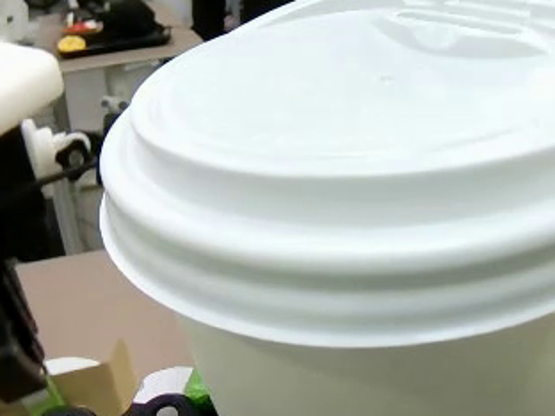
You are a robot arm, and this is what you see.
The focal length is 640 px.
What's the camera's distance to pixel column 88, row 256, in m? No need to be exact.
0.96 m
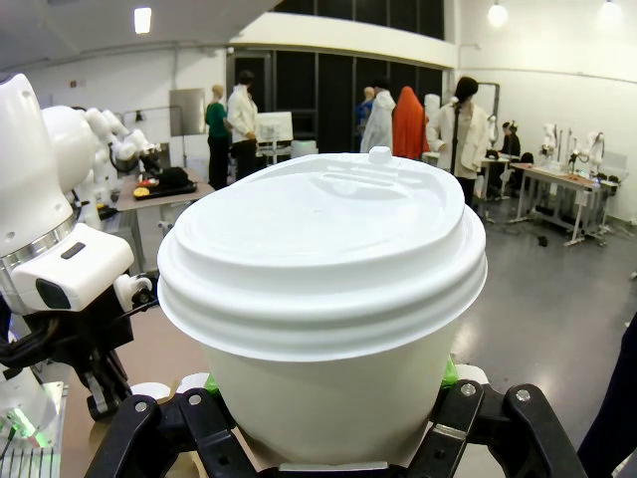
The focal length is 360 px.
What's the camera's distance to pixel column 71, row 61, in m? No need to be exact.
4.49 m
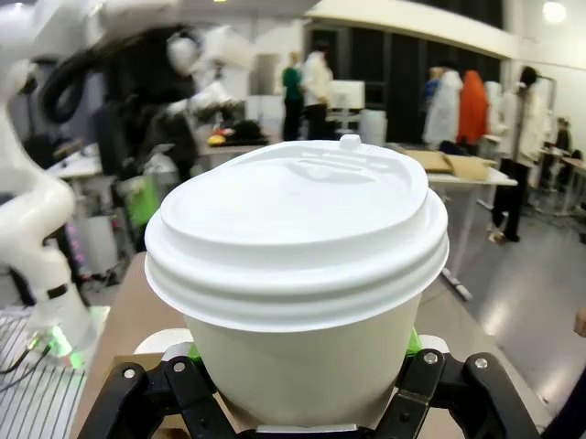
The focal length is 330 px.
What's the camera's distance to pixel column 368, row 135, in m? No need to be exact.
4.48 m
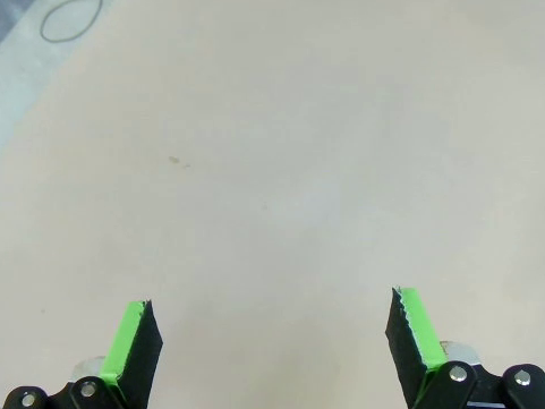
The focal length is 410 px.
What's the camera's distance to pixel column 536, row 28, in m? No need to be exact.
0.38 m
